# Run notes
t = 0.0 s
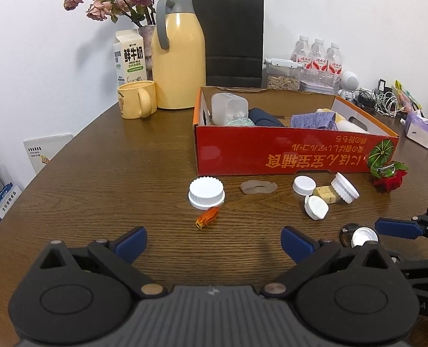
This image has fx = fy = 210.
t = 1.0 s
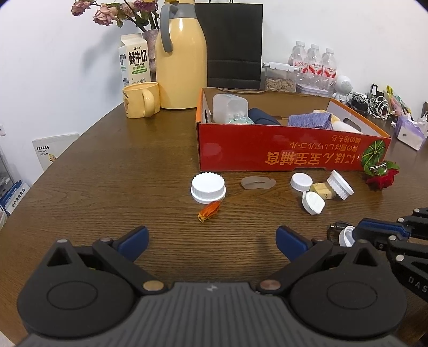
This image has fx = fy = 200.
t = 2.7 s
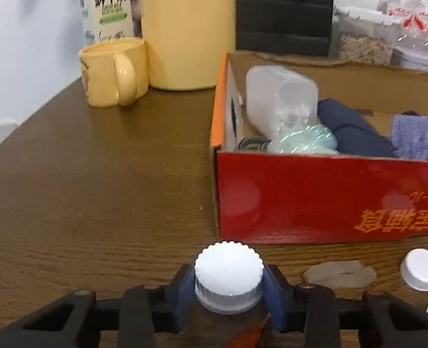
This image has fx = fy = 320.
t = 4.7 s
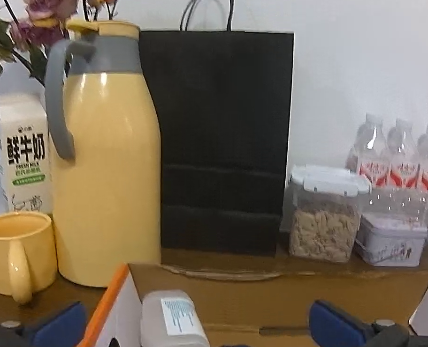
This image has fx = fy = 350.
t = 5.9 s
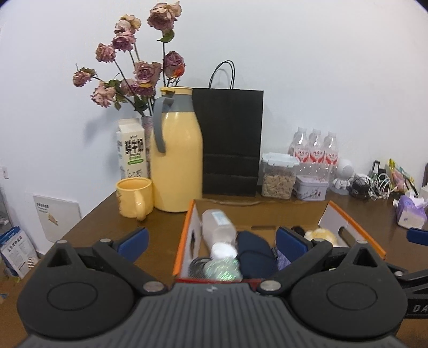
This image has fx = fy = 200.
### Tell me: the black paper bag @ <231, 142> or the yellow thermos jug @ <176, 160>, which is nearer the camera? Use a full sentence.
Measured from the camera, the closer of the black paper bag @ <231, 142> and the yellow thermos jug @ <176, 160> is the yellow thermos jug.

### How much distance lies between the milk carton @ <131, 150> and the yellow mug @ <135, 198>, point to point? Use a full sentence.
From the milk carton @ <131, 150> to the yellow mug @ <135, 198> it is 18.6 cm.

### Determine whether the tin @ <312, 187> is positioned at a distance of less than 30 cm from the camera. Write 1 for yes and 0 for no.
0

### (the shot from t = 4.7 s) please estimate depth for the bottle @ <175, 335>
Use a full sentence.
The z-distance from the camera to the bottle @ <175, 335> is 20.9 cm.

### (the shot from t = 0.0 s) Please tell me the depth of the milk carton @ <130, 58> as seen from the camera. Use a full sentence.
The distance from the camera to the milk carton @ <130, 58> comes out to 49.3 cm.

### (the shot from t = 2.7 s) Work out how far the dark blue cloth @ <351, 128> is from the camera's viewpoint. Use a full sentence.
From the lens, the dark blue cloth @ <351, 128> is about 23.0 cm away.

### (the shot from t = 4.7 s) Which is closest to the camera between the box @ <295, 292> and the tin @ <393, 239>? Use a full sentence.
Weighing the box @ <295, 292> against the tin @ <393, 239> for camera distance, the nearer is the box.

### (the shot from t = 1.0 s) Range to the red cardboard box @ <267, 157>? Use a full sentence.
The distance from the camera to the red cardboard box @ <267, 157> is 25.3 cm.

